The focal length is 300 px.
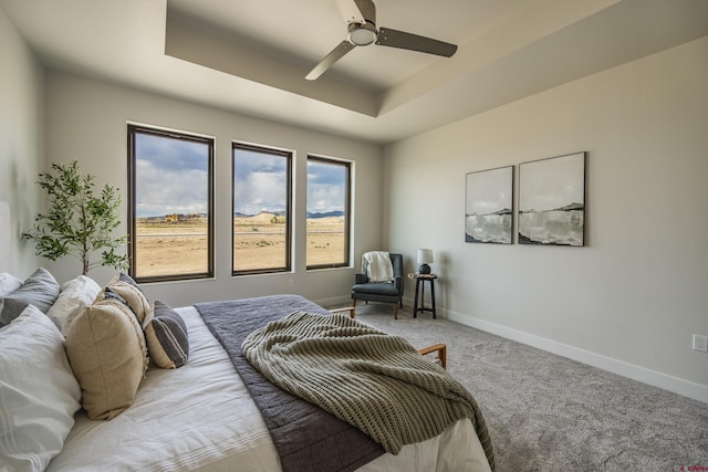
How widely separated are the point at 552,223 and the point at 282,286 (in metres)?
3.46

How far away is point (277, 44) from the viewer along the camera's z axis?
2.93 metres

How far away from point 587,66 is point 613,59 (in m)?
0.17

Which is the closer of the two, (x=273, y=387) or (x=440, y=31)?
(x=273, y=387)

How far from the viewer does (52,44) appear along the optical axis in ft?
8.13

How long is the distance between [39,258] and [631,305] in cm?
541

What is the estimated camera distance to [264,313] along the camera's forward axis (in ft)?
7.54

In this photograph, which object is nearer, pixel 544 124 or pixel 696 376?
pixel 696 376

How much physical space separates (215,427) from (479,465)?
3.45 ft

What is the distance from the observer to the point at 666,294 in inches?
97.0

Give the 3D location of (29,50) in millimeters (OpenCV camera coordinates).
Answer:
(-2703, -1547, 2512)

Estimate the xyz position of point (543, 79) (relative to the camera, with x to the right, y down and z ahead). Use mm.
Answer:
(1825, -1511, 2902)

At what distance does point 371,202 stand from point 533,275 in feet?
9.00

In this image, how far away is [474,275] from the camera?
12.8 feet

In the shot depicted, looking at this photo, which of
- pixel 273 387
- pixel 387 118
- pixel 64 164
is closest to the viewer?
pixel 273 387

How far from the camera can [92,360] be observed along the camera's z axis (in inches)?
44.2

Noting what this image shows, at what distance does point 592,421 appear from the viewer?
200cm

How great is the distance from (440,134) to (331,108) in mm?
1645

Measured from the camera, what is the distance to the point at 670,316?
8.02 ft

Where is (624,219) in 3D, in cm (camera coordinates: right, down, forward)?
(240, -15, 267)

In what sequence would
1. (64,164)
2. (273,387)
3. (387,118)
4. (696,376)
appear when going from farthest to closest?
(387,118), (64,164), (696,376), (273,387)

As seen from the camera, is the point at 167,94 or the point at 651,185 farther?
the point at 167,94

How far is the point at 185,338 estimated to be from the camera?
1.61 m
